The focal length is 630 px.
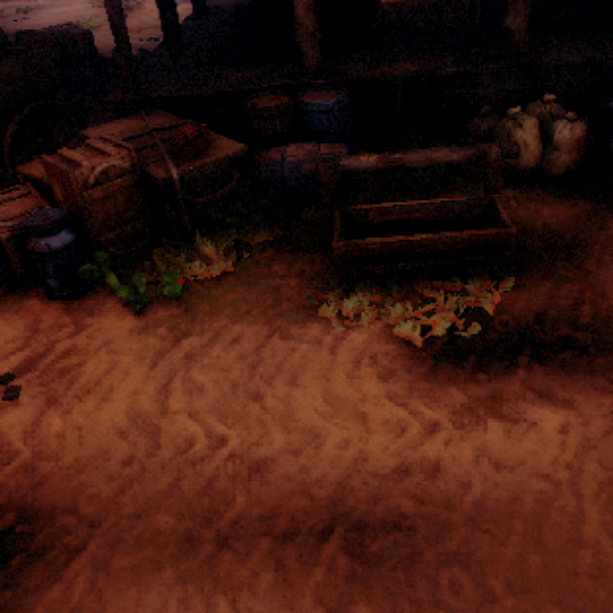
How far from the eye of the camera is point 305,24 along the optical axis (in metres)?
7.01

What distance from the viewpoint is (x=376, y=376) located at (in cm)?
458

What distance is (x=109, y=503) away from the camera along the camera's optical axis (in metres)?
4.02

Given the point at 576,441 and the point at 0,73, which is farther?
the point at 0,73

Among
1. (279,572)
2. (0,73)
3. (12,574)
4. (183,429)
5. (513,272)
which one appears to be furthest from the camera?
(0,73)

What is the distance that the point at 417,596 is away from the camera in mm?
3264

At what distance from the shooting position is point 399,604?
3230 mm

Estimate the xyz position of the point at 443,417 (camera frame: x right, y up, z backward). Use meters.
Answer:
(0.92, -0.71, -4.14)

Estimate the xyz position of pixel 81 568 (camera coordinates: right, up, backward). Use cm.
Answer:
(-121, -142, -367)

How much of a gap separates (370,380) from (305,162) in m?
2.23

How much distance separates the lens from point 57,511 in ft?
13.2

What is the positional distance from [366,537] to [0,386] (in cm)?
312

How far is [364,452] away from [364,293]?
1631 mm

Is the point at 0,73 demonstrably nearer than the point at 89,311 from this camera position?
No

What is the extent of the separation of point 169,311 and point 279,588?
2.82 meters

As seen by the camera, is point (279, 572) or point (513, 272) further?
point (513, 272)

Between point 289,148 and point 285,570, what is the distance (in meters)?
4.46

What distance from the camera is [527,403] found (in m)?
4.15

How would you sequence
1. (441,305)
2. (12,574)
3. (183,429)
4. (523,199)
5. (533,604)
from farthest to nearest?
(523,199)
(441,305)
(183,429)
(12,574)
(533,604)

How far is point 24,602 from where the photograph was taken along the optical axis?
11.7ft

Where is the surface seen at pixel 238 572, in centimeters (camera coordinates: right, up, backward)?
(-34, -140, -350)

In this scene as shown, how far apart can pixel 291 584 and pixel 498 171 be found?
383 centimetres

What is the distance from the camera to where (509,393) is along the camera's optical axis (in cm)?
425
